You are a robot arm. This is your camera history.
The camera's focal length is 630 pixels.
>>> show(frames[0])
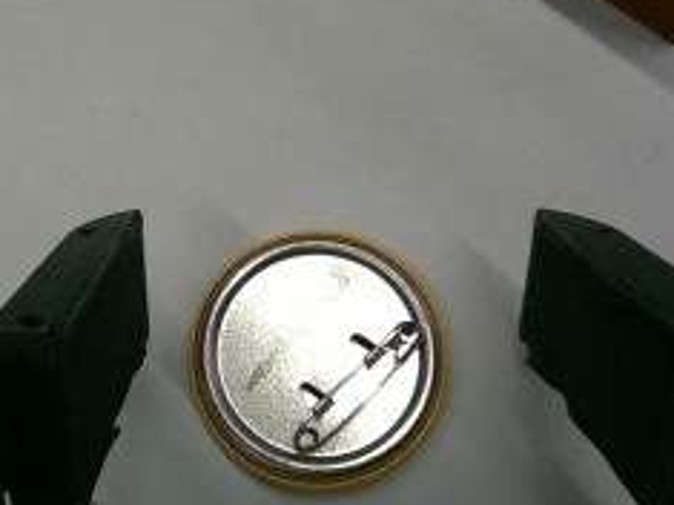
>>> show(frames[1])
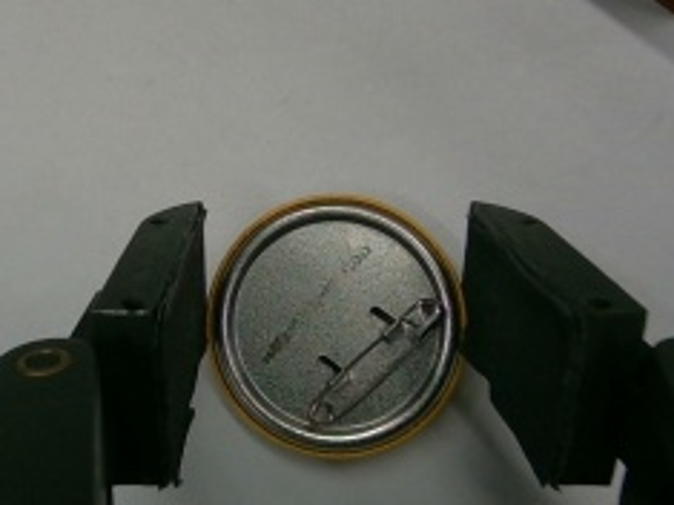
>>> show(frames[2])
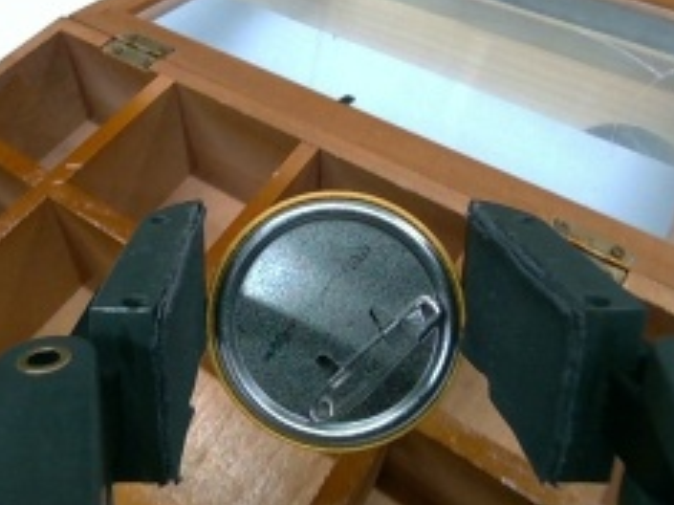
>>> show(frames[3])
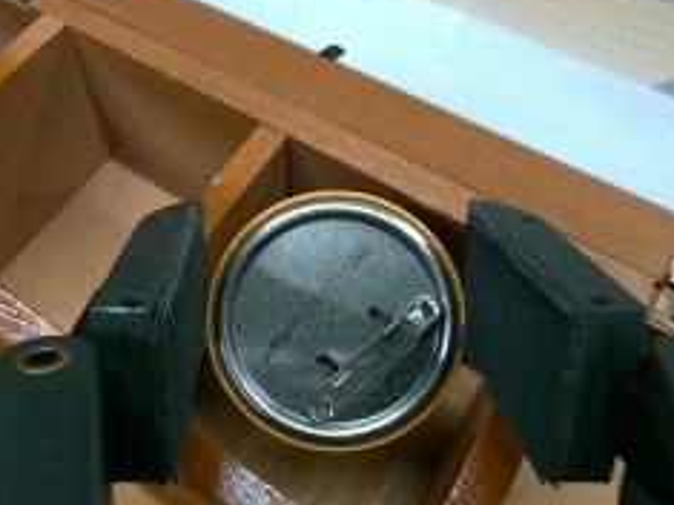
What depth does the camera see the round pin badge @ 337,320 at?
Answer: 93 millimeters
